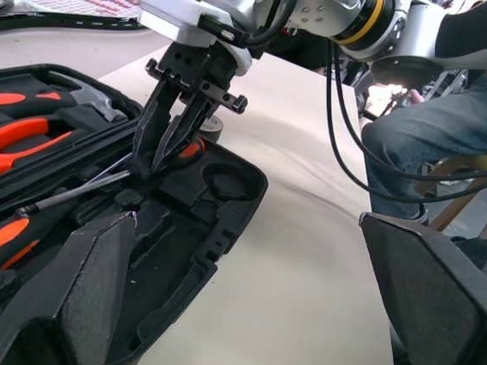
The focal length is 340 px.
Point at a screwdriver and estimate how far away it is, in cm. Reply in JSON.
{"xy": [10, 239], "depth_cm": 19.9}
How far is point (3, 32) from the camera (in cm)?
40.0
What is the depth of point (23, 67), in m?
0.321
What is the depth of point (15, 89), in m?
0.304
